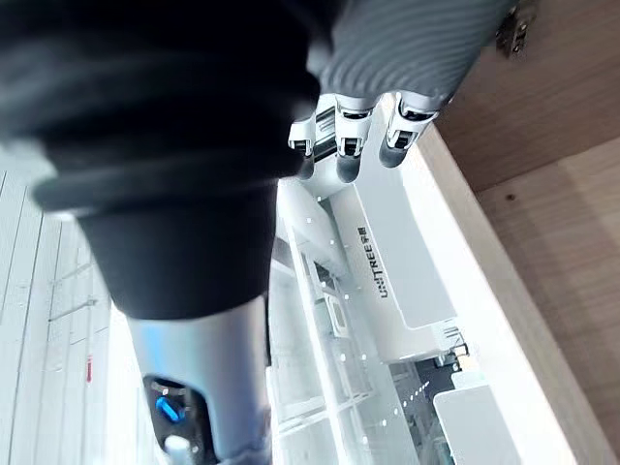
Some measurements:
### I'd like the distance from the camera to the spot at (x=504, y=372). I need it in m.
I'd estimate 0.155m.

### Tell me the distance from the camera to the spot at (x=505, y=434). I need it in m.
0.149m from the camera.

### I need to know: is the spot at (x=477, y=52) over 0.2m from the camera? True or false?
false

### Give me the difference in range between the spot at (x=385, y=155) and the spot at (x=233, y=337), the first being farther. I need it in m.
Roughly 0.095m.

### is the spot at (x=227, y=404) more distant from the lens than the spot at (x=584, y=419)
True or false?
false

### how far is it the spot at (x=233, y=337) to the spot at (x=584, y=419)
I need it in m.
approx 0.201m

